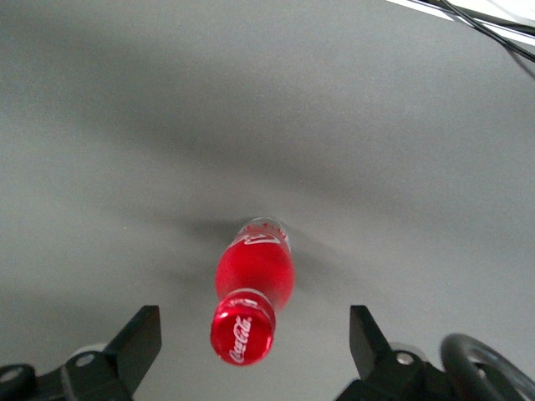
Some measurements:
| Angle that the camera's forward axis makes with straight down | 4° |
